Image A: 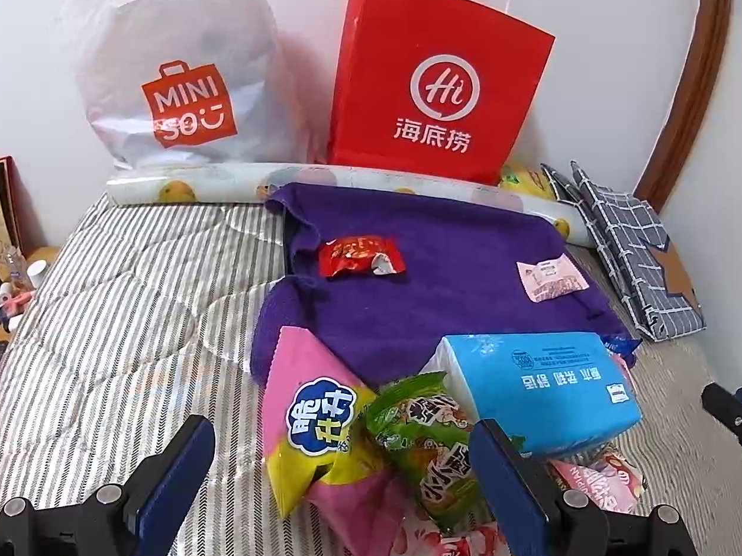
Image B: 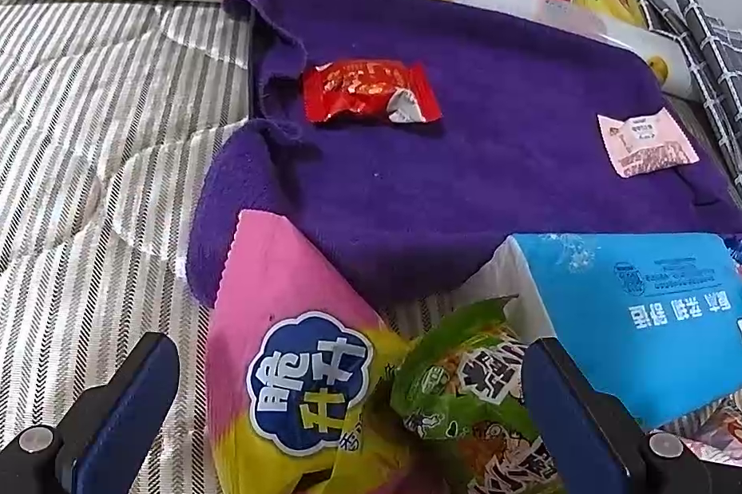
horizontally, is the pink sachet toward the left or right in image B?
Right
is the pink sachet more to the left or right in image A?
Right
